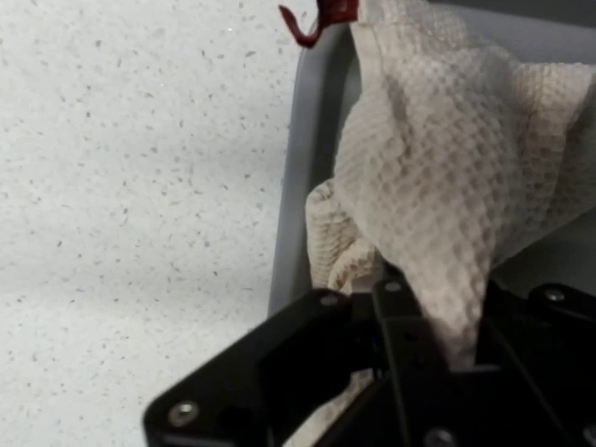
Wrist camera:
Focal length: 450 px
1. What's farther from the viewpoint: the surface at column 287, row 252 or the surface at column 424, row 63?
the surface at column 287, row 252
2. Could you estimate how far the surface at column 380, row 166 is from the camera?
around 13.1 cm
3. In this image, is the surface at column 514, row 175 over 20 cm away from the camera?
no
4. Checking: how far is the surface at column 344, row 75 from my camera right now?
around 18.6 cm
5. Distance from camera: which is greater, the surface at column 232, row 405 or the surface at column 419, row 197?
the surface at column 419, row 197
